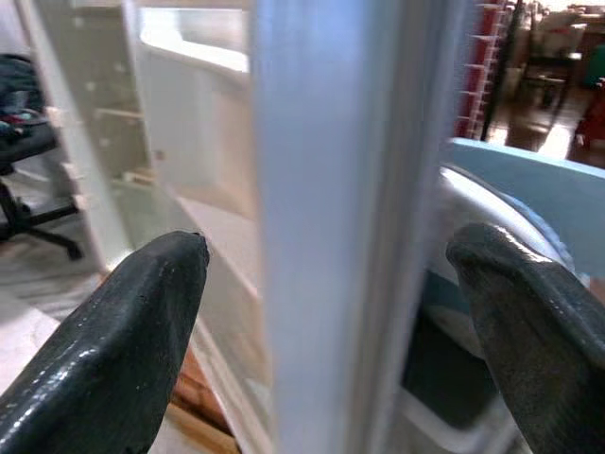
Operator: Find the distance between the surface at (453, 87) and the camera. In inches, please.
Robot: 8.0 in
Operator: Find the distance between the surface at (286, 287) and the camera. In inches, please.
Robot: 11.0 in
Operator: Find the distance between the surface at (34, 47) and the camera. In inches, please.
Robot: 28.8 in
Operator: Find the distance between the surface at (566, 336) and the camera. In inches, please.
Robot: 2.4 in
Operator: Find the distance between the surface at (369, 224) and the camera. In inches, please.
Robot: 10.3 in
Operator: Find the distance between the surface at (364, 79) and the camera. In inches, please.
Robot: 8.4 in
